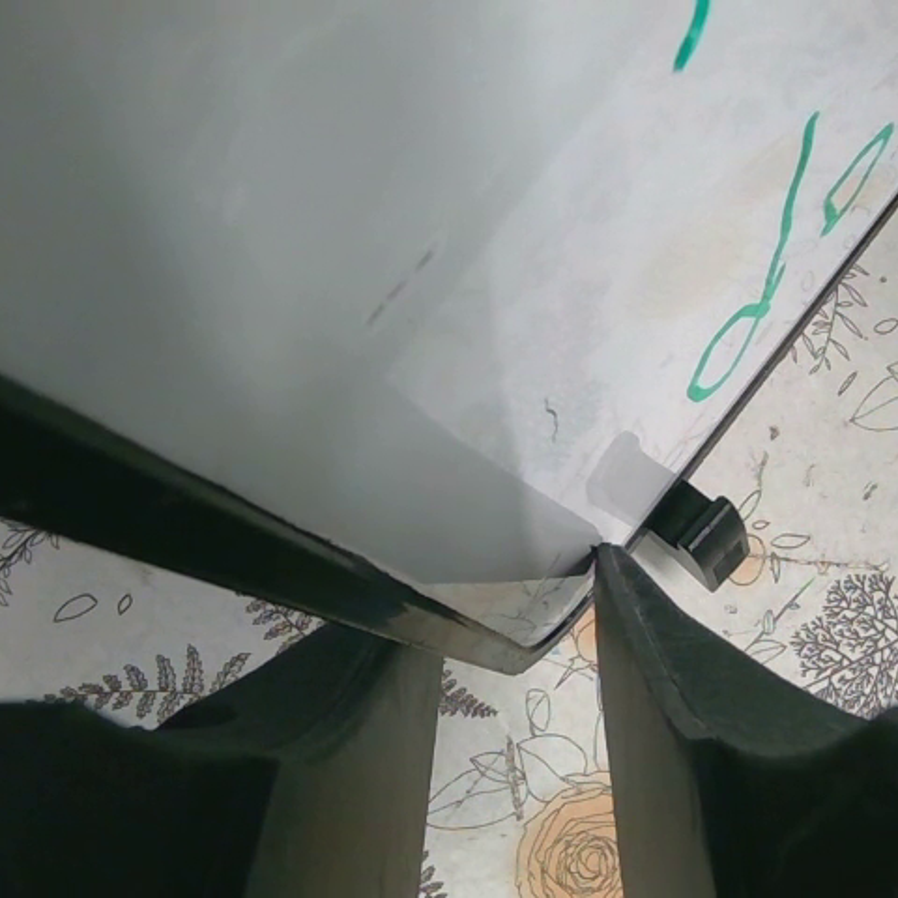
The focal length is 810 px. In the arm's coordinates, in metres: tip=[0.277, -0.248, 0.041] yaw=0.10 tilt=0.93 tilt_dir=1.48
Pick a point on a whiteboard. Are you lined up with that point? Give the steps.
Whiteboard: pixel (401, 247)
Spot straight below the gripper: (523, 558)
Offset right in the image ≈ -0.031 m
Offset up in the image ≈ 0.029 m
Image right, in the arm's axes = (cos(yaw), sin(yaw)) = (cos(0.10), sin(0.10)) = (0.995, 0.100)
Image up, in the arm's axes = (-sin(yaw), cos(yaw)) = (-0.100, 0.995)
Move = offset right × image right + offset up × image up = -0.031 × (0.995, 0.100) + 0.029 × (-0.100, 0.995) = (-0.034, 0.026) m
Goal = tip + move = (0.277, -0.248) + (-0.034, 0.026) = (0.243, -0.222) m
Length of the move = √((-0.034)² + 0.026²) = 0.043 m
Lined up (within 0.02 m)? 0.043 ≥ 0.02, so no
